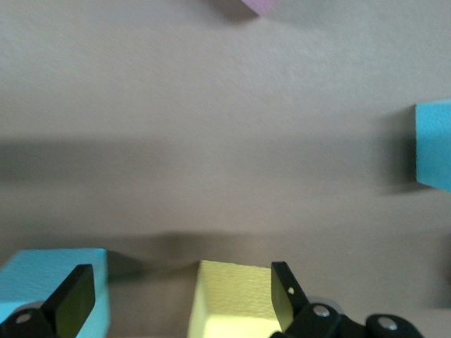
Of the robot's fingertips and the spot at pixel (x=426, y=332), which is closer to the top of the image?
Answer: The robot's fingertips are nearer the top of the image than the spot at pixel (x=426, y=332).
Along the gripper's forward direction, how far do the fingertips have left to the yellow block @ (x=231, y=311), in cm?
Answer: Something like 0.6 cm.
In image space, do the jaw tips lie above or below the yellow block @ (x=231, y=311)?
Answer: The jaw tips appear above the yellow block @ (x=231, y=311) in the 2D image.
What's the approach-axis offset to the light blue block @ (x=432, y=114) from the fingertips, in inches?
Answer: About 1.8 in.
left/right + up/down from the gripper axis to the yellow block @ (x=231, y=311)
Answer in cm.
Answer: The gripper should go 2.7 cm to the right and 3.1 cm down.
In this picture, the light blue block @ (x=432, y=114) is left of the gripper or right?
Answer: Going by the photo, right.
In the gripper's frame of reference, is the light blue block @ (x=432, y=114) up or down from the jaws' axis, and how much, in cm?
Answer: You'd move 8.3 cm up.
